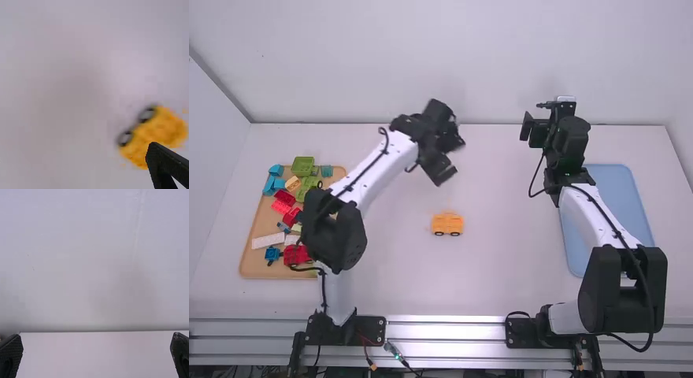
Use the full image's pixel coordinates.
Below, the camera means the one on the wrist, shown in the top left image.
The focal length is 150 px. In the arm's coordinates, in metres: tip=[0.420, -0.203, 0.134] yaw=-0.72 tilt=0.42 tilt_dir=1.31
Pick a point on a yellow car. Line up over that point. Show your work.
Yellow car: pixel (158, 136)
Where the gripper would land: (91, 109)
Error right in the image ≈ 0.098 m
Error up in the image ≈ -0.034 m
Image right, in the arm's axes = (cos(yaw), sin(yaw)) = (cos(-0.72), sin(-0.72)) = (0.752, -0.659)
Image up, in the arm's axes = (-sin(yaw), cos(yaw)) = (0.659, 0.752)
Move = error right * image right + error up * image up = 0.098 * (0.752, -0.659) + (-0.034) * (0.659, 0.752) = (0.051, -0.090) m
New position = tip + move = (0.420, -0.203) + (0.051, -0.090) = (0.471, -0.293) m
Distance to move = sqrt(0.051^2 + (-0.090)^2) = 0.103 m
Lined up already (within 0.02 m)? 0.103 >= 0.02, so no
